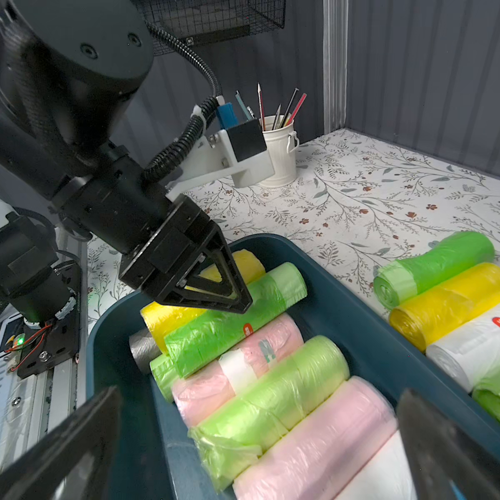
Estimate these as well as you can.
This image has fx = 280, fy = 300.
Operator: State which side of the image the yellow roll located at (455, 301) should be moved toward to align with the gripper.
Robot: Left.
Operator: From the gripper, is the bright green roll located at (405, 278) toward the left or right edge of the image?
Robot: Right.
